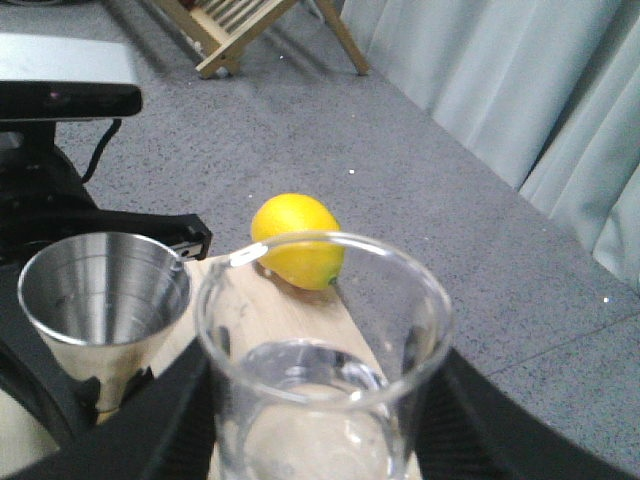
- pixel x=618, y=31 camera depth: 53.6 cm
- pixel x=474, y=219 range from camera: 57.1 cm
- pixel x=58, y=348 range from camera: 14.7 cm
- pixel x=190, y=435 depth from viewpoint: 8.6 cm
- nearer item, pixel x=463, y=169 vs pixel x=192, y=430: pixel x=192, y=430
- sensor-to-pixel x=15, y=311 distance: 17.3 cm
